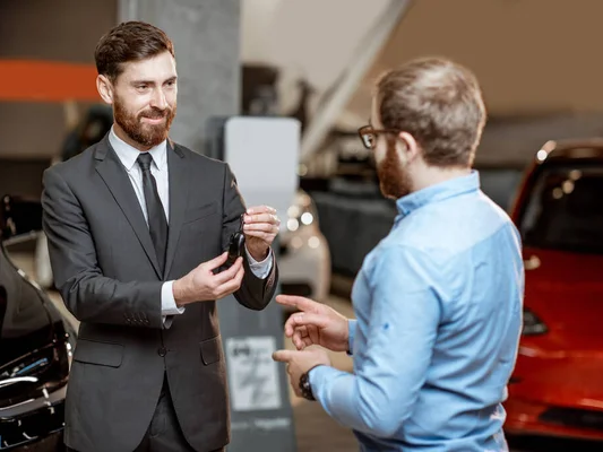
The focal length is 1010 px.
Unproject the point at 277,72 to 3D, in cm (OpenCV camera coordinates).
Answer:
(-32, -205, 1355)

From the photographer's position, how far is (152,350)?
97.2 inches

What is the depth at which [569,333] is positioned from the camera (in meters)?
4.37

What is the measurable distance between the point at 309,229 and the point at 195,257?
5.78 metres

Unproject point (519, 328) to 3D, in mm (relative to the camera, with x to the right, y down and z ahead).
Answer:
(442, 208, 2056)

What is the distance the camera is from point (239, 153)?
4.19 m

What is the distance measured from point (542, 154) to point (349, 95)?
29.8 ft

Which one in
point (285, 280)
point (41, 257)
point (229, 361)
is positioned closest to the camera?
point (229, 361)

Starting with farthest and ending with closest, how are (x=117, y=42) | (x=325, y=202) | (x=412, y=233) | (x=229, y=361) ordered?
(x=325, y=202) > (x=229, y=361) > (x=117, y=42) > (x=412, y=233)

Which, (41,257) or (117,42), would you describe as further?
(41,257)

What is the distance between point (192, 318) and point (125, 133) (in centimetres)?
49

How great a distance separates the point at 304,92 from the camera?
1435 centimetres

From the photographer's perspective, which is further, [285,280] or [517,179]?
[517,179]

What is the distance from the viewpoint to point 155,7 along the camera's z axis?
4.23 m

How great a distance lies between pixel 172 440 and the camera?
2485 millimetres

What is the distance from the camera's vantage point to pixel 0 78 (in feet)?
40.5

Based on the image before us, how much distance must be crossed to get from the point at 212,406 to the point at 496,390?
821 mm

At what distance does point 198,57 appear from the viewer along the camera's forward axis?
14.2 feet

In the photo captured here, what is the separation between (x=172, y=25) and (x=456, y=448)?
2.74 metres

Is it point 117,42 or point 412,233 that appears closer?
point 412,233

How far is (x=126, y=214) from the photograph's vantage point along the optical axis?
2.39 meters

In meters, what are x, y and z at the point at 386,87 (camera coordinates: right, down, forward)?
(0.16, -0.26, 1.93)

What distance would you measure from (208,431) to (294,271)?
208 inches
